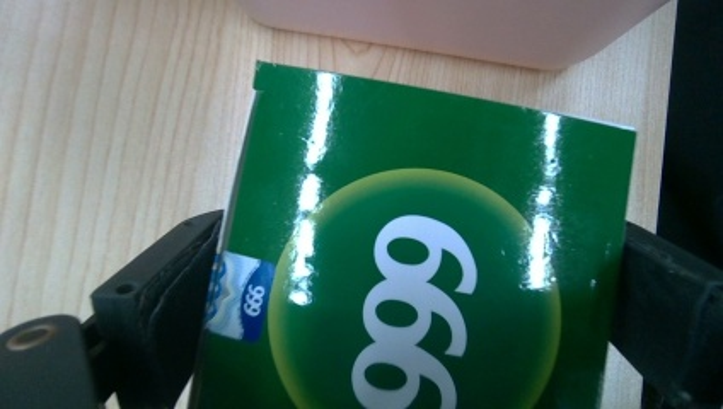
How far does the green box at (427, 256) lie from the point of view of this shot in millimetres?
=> 70
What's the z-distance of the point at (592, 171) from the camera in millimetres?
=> 64
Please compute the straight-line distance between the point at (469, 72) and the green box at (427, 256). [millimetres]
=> 104
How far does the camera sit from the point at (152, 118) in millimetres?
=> 148
